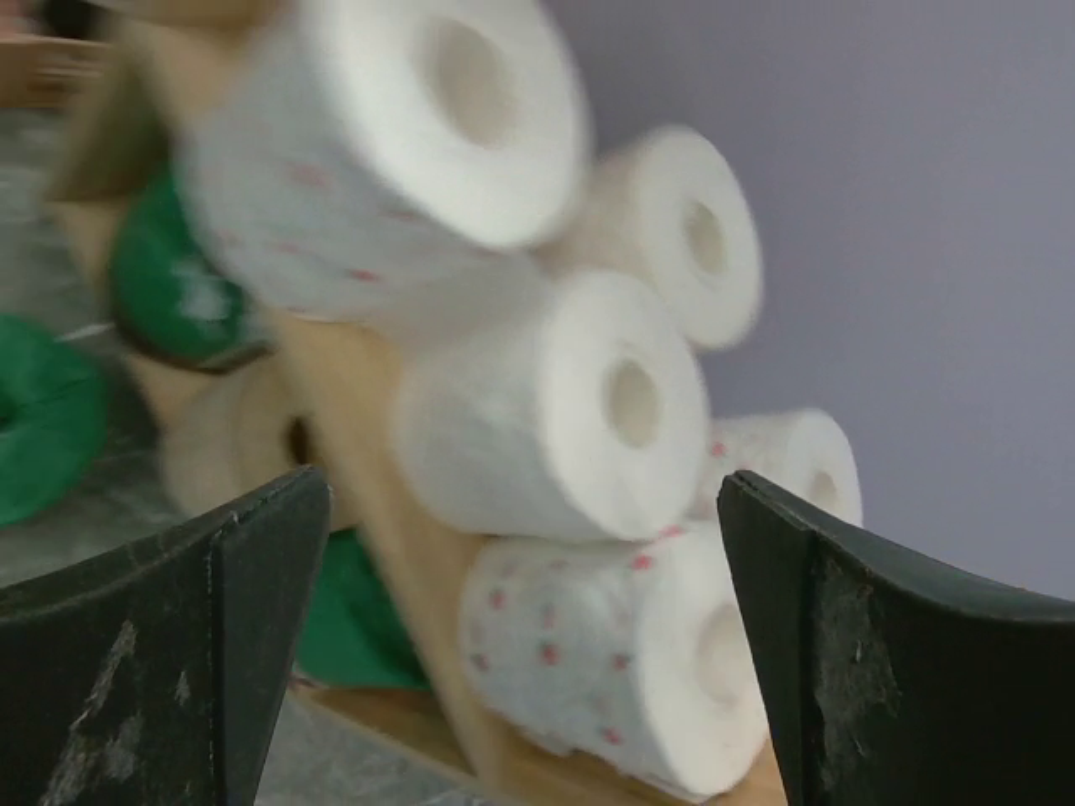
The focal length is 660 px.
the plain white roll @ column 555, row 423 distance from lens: 9.5 in
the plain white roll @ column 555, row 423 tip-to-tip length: 5.6 in
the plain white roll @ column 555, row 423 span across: 3.7 in
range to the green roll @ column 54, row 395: 13.9 in
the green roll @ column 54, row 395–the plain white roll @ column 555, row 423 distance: 11.5 in
